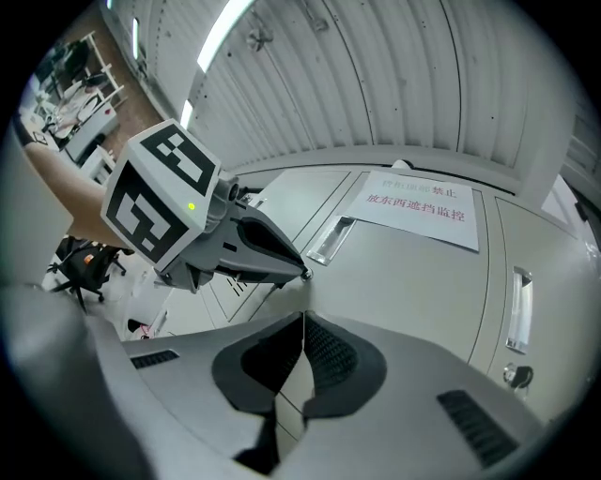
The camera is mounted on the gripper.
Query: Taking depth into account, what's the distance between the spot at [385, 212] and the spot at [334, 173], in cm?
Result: Approx. 19.6cm.
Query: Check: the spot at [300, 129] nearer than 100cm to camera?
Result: No.
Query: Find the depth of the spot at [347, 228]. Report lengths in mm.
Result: Approx. 228mm.
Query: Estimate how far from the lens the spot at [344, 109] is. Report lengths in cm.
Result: Approx. 100.0cm.
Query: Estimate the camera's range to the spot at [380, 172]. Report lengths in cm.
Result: Approx. 28.0cm.
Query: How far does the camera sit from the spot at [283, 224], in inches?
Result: Approx. 12.0in.
